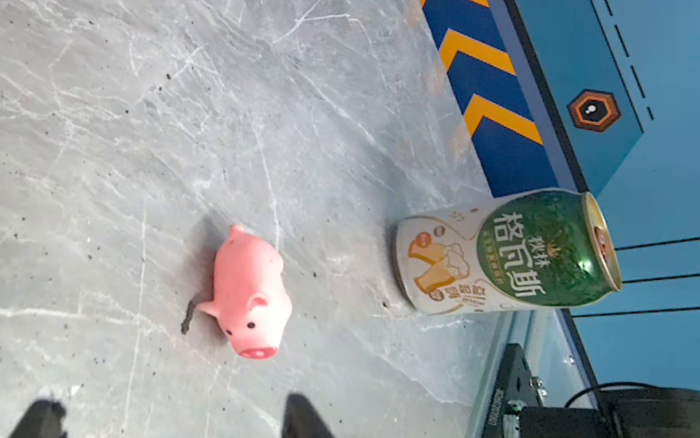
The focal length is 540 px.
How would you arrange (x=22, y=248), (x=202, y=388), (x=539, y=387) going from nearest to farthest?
(x=22, y=248) < (x=202, y=388) < (x=539, y=387)

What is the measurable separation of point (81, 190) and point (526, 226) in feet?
0.88

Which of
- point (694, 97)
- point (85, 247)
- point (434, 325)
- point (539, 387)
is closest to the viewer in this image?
point (85, 247)

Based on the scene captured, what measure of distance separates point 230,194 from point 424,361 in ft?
0.71

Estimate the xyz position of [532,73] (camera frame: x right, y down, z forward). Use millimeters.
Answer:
(202, -165, 714)

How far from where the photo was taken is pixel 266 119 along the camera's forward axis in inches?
12.01

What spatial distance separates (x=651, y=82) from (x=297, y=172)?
504 mm

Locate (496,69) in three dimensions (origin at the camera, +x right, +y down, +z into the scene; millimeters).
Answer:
(168, -173, 724)

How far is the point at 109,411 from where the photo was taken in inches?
7.15

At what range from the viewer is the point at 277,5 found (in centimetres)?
34.5

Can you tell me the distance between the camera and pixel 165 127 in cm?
22.8

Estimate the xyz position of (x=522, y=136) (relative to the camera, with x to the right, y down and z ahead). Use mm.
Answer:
(195, -99, 742)

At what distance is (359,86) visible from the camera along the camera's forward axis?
0.43 meters

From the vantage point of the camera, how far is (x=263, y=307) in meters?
0.22

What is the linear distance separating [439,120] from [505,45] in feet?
0.60

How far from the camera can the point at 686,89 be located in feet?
2.23

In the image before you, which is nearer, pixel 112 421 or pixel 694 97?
pixel 112 421

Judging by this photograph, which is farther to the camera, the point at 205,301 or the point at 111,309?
the point at 205,301

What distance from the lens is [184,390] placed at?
21.4cm

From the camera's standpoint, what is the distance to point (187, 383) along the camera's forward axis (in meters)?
0.22

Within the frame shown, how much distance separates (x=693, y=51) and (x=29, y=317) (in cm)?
69.3

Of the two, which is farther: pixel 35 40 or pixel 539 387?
pixel 539 387

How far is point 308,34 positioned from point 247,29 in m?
0.08
